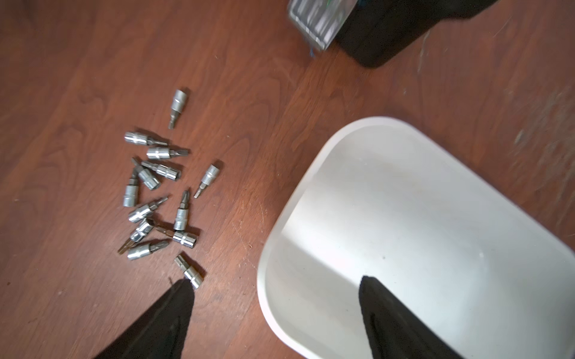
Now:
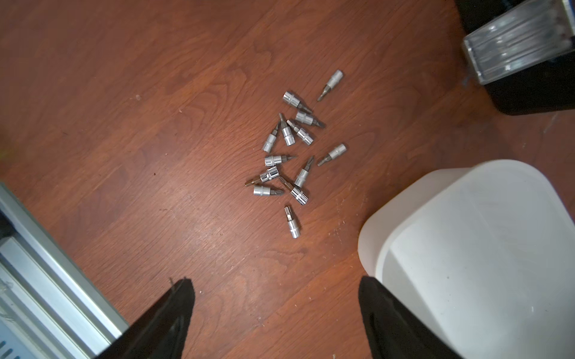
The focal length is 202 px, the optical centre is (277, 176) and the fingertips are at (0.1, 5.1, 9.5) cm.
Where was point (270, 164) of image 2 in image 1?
[137, 219]
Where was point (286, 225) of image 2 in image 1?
[185, 277]
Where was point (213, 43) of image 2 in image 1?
[30, 112]
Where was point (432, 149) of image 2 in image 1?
[314, 130]
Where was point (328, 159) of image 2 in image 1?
[204, 186]
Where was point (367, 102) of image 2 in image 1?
[227, 109]
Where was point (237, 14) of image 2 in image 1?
[47, 71]
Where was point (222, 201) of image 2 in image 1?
[102, 280]
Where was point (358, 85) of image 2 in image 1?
[211, 96]
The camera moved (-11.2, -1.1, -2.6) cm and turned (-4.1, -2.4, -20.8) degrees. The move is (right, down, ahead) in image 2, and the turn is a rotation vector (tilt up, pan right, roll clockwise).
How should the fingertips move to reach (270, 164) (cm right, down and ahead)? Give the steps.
Match in image 1: (137, 219)
Lens distortion: small
Corrected for the turn = (137, 219) rotated by (4.1, 2.4, 20.8) degrees = (146, 154)
Parallax in x = 146 − 270 = -124 px
Pixels from centre = 146 − 277 = -131 px
Depth = (focal length × move right − pixels from centre × move ahead) ÷ parallax = (202 × (-11.2) − (-131) × (-2.6)) ÷ (-124) = (-2262.4 − 340.6) ÷ (-124) = -2603 ÷ (-124) = 21.0 cm
Right of the camera = (x − centre x) × depth ÷ focal length = (270 − 277) × 21.0 ÷ 202 = -0.7 cm
Down from the camera = (y − centre y) × depth ÷ focal length = (164 − 176) × 21.0 ÷ 202 = -1.2 cm
From the fingertips = (right, down, depth) − fingertips = (-0.7, -1.2, 21.0) − (0.1, 5.1, 9.5) = (-0.8, -6.3, 11.5) cm
If I closed now, would that point be between the fingertips? no
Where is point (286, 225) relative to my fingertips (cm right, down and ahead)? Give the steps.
Match in image 1: (185, 277)
Lens distortion: small
Corrected for the turn = (185, 277) rotated by (4.1, 2.4, 20.8) degrees = (171, 223)
Parallax in x = 171 − 286 = -115 px
Pixels from centre = 171 − 277 = -106 px
Depth = (focal length × move right − pixels from centre × move ahead) ÷ parallax = (202 × (-11.2) − (-106) × (-2.6)) ÷ (-115) = (-2262.4 − 275.6) ÷ (-115) = -2538 ÷ (-115) = 22.1 cm
Right of the camera ≈ 1.0 cm
Down from the camera ≈ 5.0 cm
From the fingertips = (right, down, depth) − fingertips = (1.0, 5.0, 22.1) − (0.1, 5.1, 9.5) = (0.9, -0.1, 12.6) cm
If I closed now, would that point be between the fingertips? no
